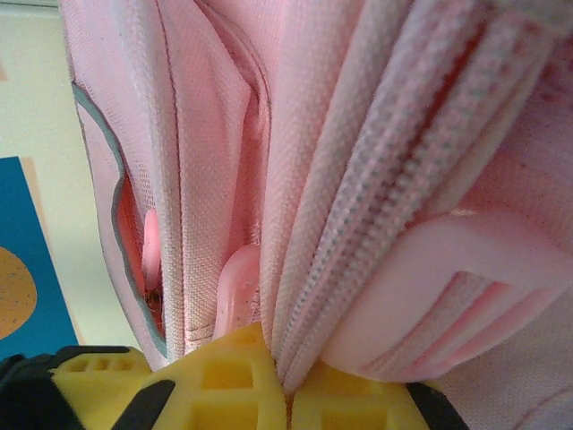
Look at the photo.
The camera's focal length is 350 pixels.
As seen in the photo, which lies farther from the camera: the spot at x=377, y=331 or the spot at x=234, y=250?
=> The spot at x=234, y=250
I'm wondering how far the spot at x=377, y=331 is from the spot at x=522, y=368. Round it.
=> 6 cm
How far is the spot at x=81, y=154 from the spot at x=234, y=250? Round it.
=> 60 cm
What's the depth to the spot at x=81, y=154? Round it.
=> 59 cm
